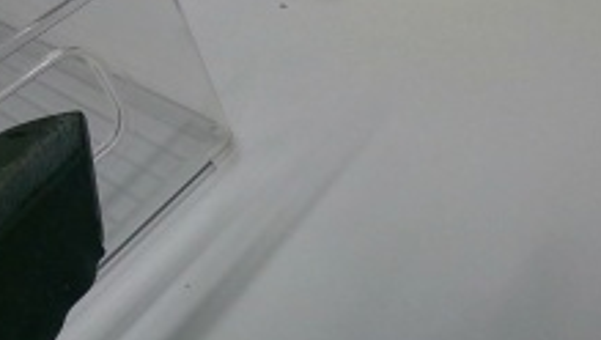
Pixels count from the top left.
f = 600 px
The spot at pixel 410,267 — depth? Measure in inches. 6.4 in
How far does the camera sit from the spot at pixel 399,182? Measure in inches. 7.2 in
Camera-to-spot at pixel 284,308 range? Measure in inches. 6.4 in
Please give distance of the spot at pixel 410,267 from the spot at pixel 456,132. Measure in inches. 2.1 in
